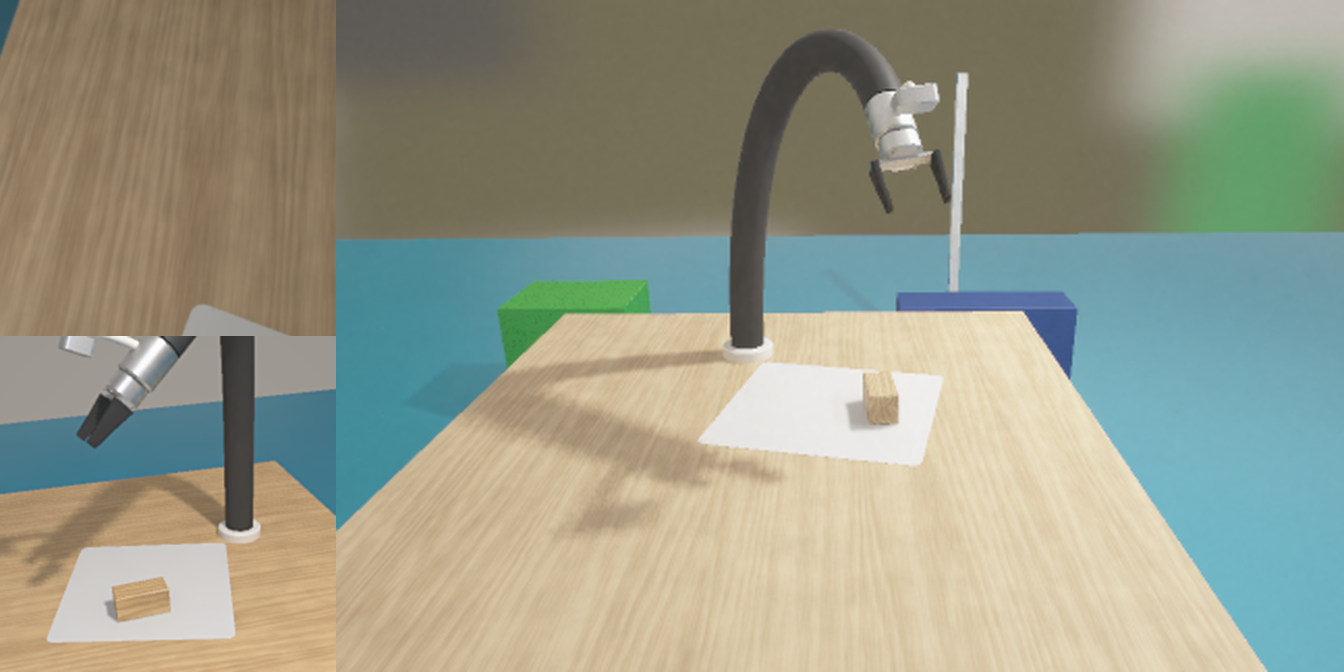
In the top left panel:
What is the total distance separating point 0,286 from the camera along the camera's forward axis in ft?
1.479

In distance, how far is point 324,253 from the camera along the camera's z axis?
0.456 meters

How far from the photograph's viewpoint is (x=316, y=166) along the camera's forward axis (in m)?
0.502

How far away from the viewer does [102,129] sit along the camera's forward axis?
1.754ft

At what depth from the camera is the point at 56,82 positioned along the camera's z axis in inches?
22.42

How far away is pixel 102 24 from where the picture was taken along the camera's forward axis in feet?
1.997
